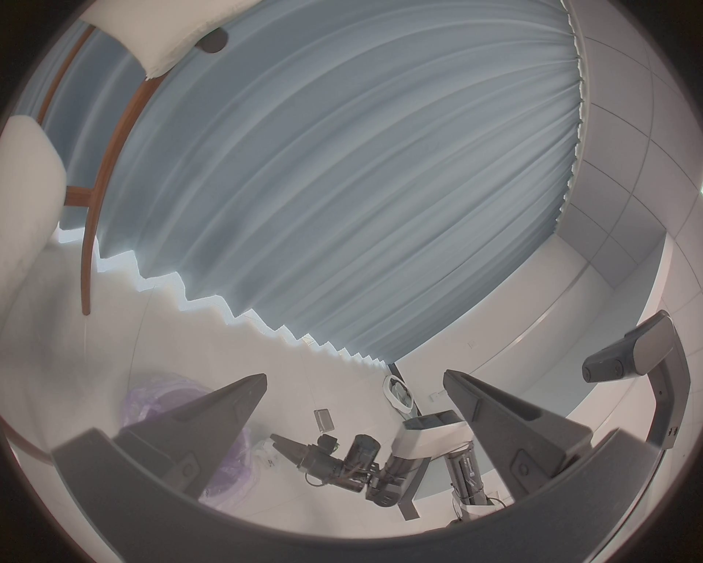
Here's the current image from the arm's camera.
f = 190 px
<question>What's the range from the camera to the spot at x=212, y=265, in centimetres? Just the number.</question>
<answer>54.7</answer>
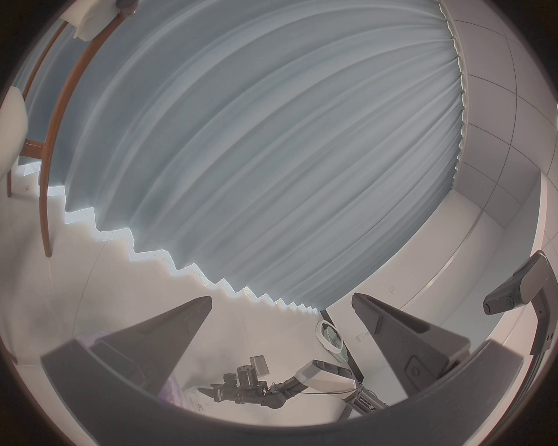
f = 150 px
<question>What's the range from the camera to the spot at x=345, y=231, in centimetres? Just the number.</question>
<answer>95.9</answer>
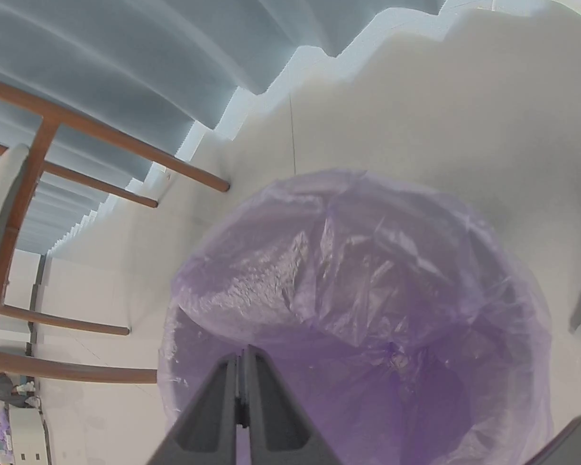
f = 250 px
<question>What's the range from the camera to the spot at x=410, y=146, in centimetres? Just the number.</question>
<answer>36.1</answer>
